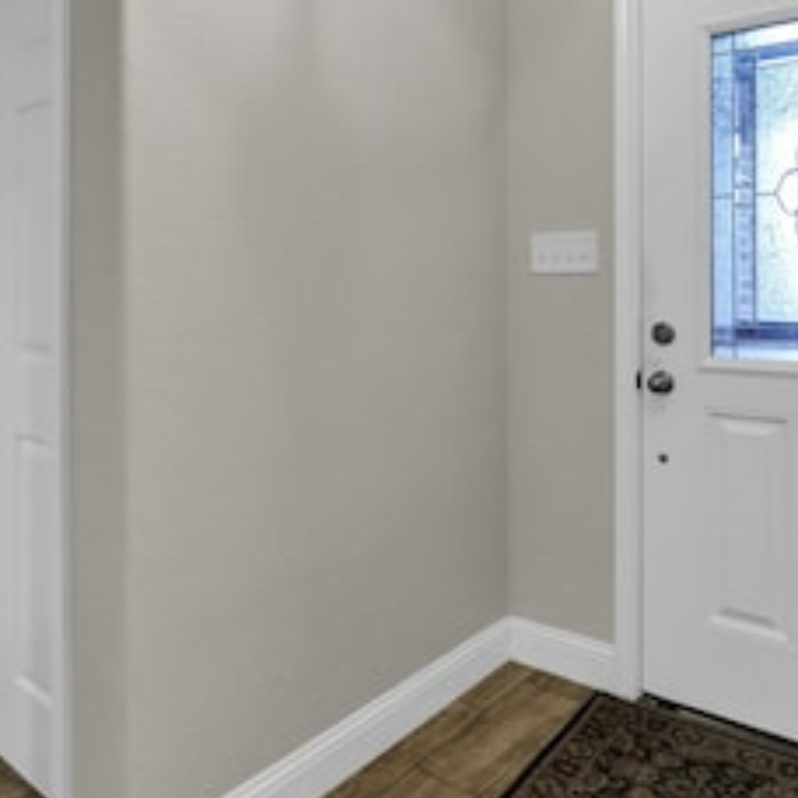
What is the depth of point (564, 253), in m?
2.469
